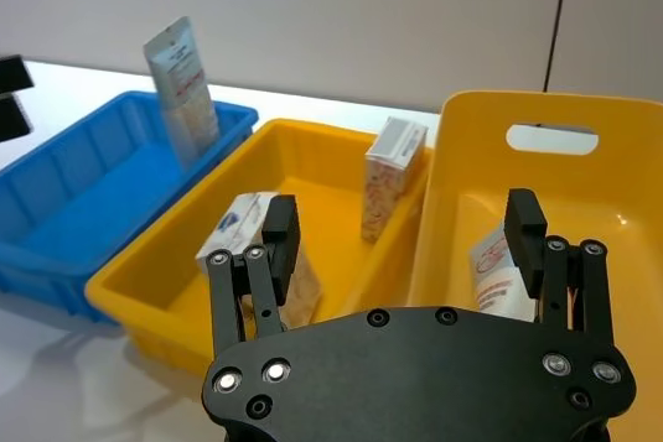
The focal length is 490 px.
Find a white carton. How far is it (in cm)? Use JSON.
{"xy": [395, 151], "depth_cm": 38.3}
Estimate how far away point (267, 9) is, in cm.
63.4
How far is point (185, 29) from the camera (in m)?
0.444
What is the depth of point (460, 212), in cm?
47.4
